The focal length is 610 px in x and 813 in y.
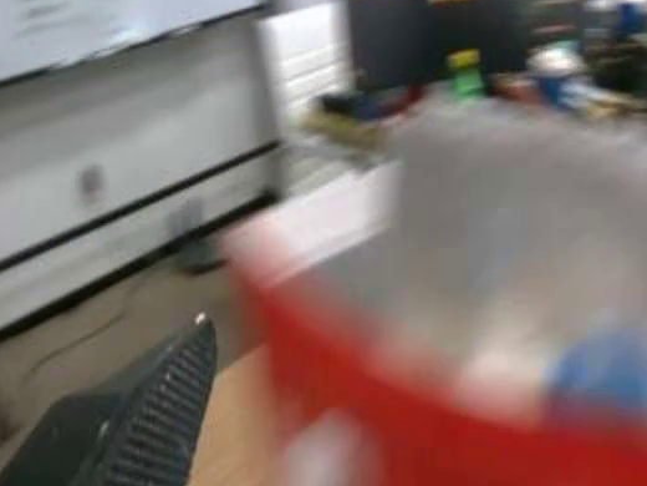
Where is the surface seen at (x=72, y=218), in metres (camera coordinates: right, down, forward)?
(-1.015, -0.073, 2.652)

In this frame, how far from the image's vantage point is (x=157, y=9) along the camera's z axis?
8.302 ft

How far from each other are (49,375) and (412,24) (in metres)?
1.685

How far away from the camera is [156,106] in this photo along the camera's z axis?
2.800 metres

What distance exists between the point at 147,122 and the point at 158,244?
0.422 metres

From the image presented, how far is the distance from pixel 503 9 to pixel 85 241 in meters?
1.986

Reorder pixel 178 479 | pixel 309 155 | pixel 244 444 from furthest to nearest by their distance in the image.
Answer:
pixel 309 155 > pixel 244 444 > pixel 178 479

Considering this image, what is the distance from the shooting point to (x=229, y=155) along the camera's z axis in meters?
3.095

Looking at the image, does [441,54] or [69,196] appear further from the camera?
[69,196]

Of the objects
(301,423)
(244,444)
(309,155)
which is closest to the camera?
(301,423)

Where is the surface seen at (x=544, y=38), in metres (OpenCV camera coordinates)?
(0.520, -0.362, 1.377)

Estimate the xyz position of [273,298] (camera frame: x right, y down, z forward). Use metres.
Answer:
(-0.023, 0.020, 0.298)

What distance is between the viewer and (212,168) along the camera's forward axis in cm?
303.6

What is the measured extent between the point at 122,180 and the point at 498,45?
1.885 meters

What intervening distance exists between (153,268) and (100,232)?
0.269 metres

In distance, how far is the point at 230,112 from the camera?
120.46 inches

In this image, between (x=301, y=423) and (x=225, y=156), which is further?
(x=225, y=156)

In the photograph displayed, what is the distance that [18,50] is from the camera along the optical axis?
223.0 centimetres

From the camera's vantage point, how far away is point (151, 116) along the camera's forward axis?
2787 millimetres

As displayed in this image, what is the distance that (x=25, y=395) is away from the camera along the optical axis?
7.287ft

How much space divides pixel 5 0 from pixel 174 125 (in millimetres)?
821

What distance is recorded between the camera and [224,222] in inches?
123.41
